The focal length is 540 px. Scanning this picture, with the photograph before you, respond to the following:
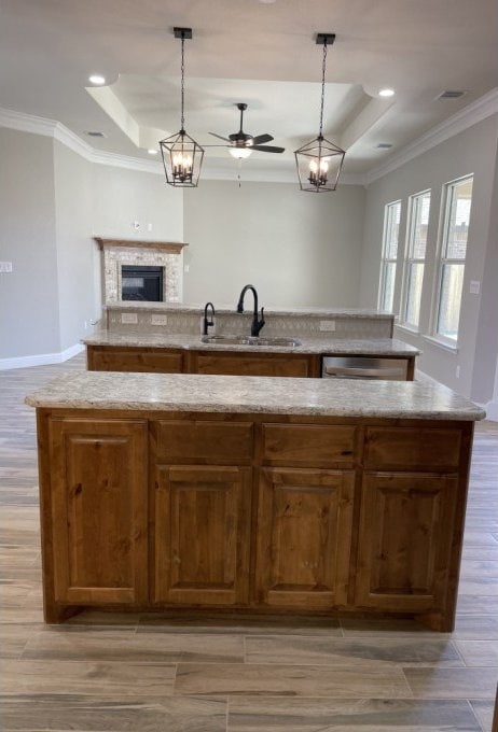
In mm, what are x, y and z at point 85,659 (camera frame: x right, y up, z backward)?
(-582, -1046, -1922)

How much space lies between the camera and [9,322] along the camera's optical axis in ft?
21.2

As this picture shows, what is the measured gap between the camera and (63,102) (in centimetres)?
547

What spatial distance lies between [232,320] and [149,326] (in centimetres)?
66

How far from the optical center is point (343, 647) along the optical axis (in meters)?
2.03

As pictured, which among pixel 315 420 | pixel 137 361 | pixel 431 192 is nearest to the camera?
pixel 315 420

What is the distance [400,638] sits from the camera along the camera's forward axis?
6.87ft

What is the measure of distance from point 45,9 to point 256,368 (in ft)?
8.62

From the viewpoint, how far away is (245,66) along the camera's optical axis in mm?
4328

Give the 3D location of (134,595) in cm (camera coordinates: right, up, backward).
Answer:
(-44, -88, -207)

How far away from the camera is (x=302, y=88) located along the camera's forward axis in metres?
5.76

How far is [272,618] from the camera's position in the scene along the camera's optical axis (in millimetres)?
2186

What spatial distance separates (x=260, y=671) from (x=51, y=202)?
6.08 metres

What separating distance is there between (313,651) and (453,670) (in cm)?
50

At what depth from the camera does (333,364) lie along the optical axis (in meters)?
3.72

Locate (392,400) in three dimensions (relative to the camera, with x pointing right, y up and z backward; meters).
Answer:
(0.55, -0.13, -2.05)

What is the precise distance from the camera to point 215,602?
208 cm

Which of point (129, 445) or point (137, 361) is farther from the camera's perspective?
point (137, 361)

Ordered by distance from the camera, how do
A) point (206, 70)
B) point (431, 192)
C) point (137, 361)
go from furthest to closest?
point (431, 192) → point (206, 70) → point (137, 361)

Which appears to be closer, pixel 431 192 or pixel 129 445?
pixel 129 445

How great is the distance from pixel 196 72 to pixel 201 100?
186 centimetres

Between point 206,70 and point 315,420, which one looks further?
point 206,70

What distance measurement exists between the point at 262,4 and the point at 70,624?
3467mm
